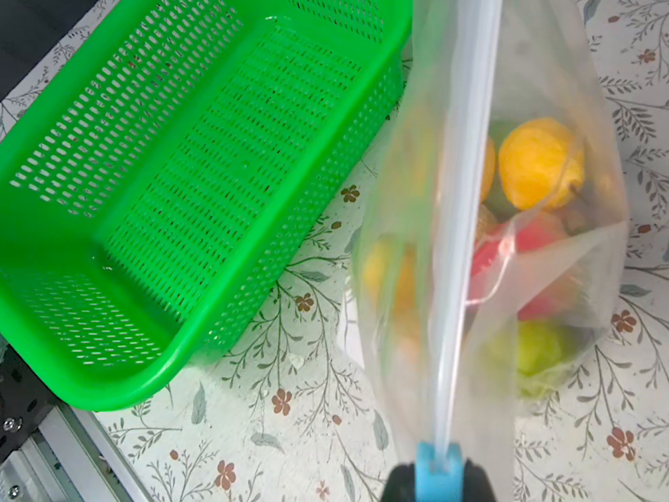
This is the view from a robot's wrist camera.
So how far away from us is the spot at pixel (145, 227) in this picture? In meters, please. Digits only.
0.501
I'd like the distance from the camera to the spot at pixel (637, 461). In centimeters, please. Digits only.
27.7
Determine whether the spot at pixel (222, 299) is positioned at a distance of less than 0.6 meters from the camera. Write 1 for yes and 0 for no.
1
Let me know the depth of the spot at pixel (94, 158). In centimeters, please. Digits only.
49.6
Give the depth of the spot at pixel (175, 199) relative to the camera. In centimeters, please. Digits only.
49.7
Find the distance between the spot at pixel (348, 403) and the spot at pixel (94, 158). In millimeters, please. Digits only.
320
